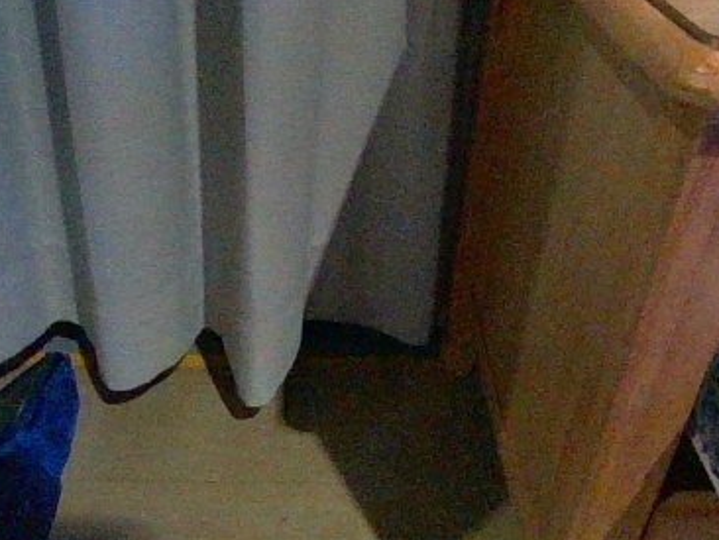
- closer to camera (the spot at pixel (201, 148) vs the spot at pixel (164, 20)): the spot at pixel (164, 20)
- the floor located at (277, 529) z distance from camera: 70.9 centimeters
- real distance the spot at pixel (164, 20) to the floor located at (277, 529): 44.6 centimeters
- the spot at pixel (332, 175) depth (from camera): 72.4 centimeters
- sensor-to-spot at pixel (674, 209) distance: 30.1 centimeters
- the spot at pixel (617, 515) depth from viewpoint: 40.8 centimeters
